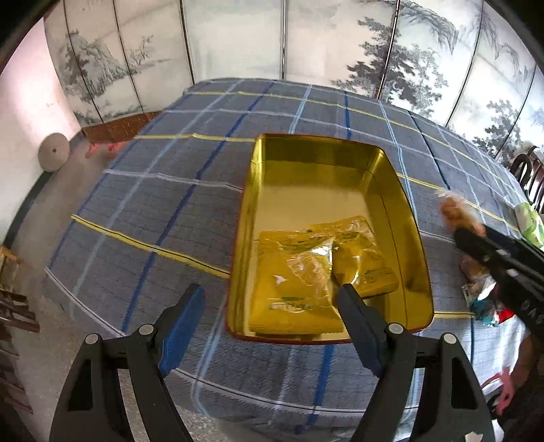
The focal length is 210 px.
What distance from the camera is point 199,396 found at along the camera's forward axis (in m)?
0.133

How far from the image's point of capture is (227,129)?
0.345 metres

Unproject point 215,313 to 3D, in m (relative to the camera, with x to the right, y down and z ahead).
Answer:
(-0.052, 0.077, 0.180)

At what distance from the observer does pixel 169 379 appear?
0.138m

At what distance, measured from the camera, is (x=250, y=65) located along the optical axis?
32.01 inches

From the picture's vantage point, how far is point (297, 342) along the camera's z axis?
0.420 feet

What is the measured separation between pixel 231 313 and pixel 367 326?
96mm

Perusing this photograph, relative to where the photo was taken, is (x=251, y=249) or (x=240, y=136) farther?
(x=240, y=136)

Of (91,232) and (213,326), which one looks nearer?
(213,326)

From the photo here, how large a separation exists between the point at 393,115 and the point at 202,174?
490 millimetres

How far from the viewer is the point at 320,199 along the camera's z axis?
0.835 feet

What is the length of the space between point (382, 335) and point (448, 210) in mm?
128

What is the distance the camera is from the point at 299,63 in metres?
0.771

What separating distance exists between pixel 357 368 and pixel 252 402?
0.099m

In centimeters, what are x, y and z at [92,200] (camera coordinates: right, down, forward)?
(-30.5, -5.2, 26.0)

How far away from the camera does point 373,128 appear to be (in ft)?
1.200

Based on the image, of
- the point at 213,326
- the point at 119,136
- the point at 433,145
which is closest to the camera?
the point at 213,326

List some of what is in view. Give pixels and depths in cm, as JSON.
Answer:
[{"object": "gold tin", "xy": [408, 218], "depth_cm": 18.9}]
